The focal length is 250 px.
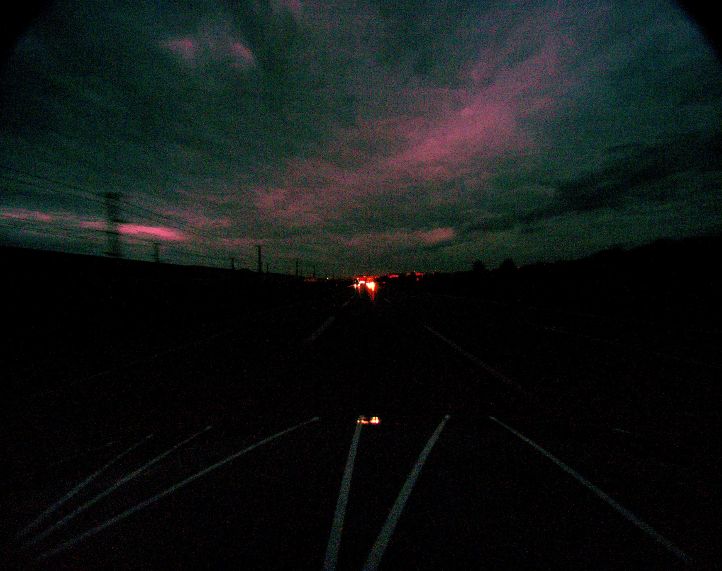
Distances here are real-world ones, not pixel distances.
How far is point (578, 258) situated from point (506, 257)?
17.6m

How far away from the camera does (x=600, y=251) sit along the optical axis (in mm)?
42768

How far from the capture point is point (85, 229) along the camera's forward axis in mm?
27599

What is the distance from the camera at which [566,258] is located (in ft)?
181

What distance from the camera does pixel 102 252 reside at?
99.9 feet

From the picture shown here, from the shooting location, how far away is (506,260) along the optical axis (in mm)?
65317

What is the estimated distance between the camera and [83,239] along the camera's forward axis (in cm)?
3198

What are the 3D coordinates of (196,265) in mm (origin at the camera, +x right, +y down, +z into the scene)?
(-21021, -2881, 32147)

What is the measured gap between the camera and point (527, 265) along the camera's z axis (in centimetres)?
6539

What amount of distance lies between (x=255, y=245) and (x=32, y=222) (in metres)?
52.3

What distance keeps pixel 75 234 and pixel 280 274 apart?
3629cm

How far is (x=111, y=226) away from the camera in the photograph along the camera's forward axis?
30.8m

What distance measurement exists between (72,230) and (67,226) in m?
6.34

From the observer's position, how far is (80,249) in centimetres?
3215

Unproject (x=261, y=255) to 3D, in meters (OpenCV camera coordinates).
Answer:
(-29.83, -9.58, 75.06)

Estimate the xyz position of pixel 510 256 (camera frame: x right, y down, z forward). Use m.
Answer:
(38.18, -8.17, 65.39)
